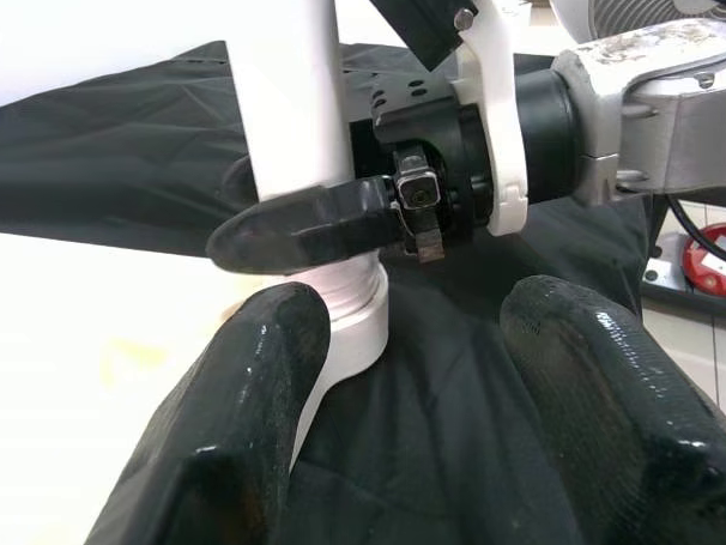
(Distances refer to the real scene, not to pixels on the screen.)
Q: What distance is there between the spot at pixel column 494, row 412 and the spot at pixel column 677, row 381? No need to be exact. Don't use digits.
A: One hundred forty-six millimetres.
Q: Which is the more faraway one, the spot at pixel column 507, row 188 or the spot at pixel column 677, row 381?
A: The spot at pixel column 507, row 188.
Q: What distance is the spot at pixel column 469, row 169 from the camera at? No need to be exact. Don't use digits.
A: One hundred fifty-nine millimetres.
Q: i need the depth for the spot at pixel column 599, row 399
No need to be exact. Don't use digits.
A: Sixty-four millimetres.
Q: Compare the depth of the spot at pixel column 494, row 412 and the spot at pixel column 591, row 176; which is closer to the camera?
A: The spot at pixel column 591, row 176.
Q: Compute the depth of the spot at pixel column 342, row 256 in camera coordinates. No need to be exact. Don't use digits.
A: One hundred fifty-eight millimetres.
